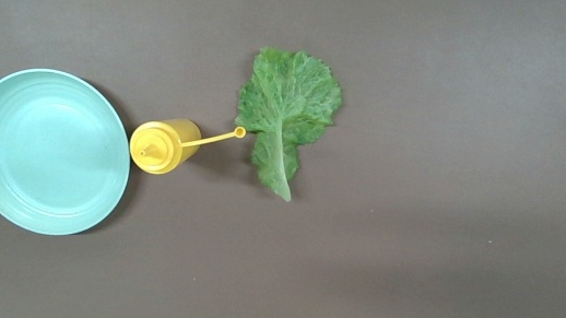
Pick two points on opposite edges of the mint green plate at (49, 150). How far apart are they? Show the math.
Actual size: about 19.9 cm
Edge pixels: (48, 69), (48, 234)
Size in the image = 234 - 69 = 165 px
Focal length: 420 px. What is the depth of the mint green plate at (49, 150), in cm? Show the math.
Depth = focal length * actual size / size in the image = 420 * 19.9 / 165 = 50.7 cm
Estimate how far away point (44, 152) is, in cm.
52.0
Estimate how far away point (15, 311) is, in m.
0.574
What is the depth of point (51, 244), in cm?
55.2
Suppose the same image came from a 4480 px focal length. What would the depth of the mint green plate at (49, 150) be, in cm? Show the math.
Depth = focal length * actual size / size in the image = 4480 * 19.9 / 165 = 540.3 cm
